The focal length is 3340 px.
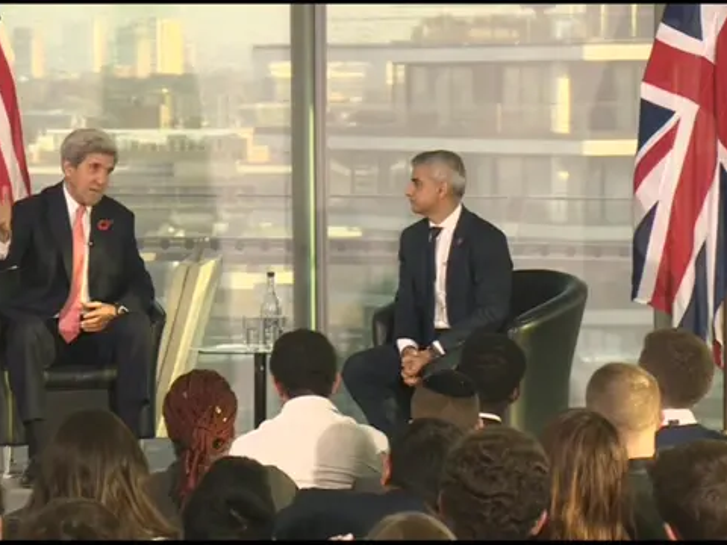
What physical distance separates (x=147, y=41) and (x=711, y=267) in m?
4.27

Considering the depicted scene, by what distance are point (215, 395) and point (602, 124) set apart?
7.30 meters

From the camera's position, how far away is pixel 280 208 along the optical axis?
16230 mm

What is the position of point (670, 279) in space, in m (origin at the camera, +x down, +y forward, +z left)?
(0.03, 12.66, -1.16)

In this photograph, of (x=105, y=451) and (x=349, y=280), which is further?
(x=349, y=280)

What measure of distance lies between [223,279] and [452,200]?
13.2ft

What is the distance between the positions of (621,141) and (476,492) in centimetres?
943

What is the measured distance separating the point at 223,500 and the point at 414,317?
6027mm

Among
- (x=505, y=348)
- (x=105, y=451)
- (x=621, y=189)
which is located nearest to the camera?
(x=105, y=451)

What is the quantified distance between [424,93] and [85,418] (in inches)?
351

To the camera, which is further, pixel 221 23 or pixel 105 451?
pixel 221 23

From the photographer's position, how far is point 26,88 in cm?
1607

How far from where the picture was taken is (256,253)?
53.3 ft

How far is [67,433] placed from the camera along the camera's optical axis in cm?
711

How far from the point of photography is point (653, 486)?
266 inches

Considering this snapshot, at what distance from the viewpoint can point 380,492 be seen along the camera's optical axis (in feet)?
25.6

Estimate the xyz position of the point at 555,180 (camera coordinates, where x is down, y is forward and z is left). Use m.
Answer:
(-0.43, 15.70, -0.90)

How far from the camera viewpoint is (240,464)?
6821mm

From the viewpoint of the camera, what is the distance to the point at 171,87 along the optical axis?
1602cm

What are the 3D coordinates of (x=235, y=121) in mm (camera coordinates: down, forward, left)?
(-723, 16009, 614)

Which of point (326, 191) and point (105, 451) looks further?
point (326, 191)

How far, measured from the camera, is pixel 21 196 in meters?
13.4

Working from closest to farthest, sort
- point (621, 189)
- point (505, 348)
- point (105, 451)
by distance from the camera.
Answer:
point (105, 451)
point (505, 348)
point (621, 189)
